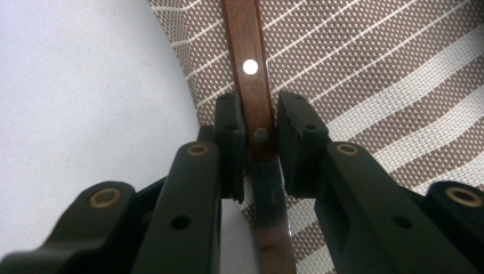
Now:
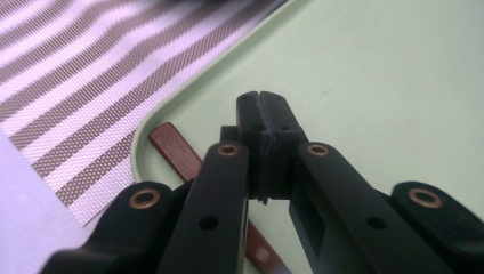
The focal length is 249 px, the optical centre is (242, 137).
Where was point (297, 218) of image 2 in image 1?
on the gripper
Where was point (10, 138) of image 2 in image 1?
out of view
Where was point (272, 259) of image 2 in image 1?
moved
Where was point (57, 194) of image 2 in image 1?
out of view
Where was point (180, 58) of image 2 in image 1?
out of view
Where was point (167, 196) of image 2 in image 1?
on the gripper
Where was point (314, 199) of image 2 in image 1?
on the gripper
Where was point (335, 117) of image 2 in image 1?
out of view
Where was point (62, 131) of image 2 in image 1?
out of view
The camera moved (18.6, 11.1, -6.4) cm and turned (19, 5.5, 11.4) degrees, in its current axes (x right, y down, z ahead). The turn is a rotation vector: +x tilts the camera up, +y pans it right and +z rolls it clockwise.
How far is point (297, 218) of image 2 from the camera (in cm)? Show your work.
In image 1: it moves with the camera, so can't triangulate
Estimated depth: about 8.4 cm
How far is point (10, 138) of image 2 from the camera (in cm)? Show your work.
In image 1: out of view, so can't triangulate
Estimated depth: about 14.6 cm
